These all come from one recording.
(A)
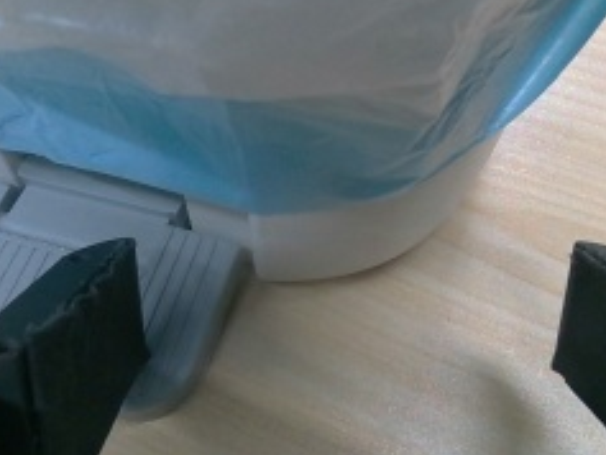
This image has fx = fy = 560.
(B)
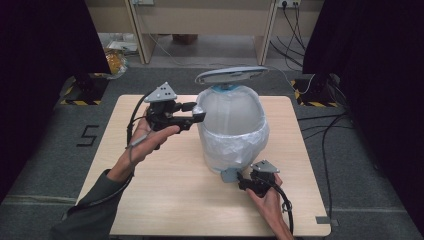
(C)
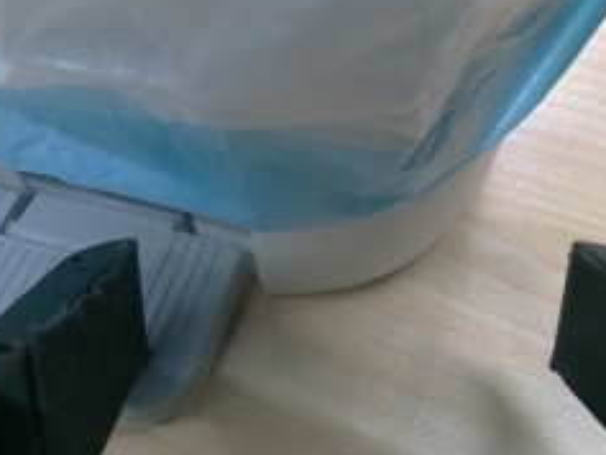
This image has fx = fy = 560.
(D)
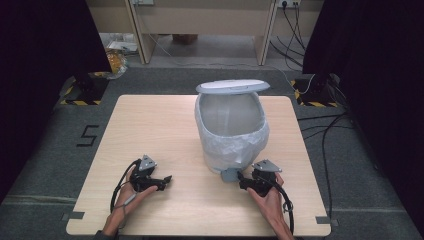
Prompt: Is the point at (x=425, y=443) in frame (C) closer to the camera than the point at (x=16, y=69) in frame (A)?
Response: No.

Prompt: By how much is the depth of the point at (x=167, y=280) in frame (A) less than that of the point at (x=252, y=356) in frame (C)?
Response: 1.0 inches.

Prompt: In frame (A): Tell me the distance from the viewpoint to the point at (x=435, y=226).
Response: Roughly 5.1 inches.

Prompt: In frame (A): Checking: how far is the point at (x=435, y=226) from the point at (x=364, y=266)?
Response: Roughly 0.8 inches.

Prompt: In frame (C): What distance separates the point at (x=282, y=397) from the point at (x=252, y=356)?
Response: Roughly 0.4 inches.

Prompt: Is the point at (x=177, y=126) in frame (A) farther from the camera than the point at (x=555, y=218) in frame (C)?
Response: No.

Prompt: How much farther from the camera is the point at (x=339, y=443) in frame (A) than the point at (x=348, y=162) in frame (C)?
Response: 1.0 inches.

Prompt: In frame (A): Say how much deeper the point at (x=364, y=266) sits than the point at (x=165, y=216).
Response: Roughly 0.8 inches.

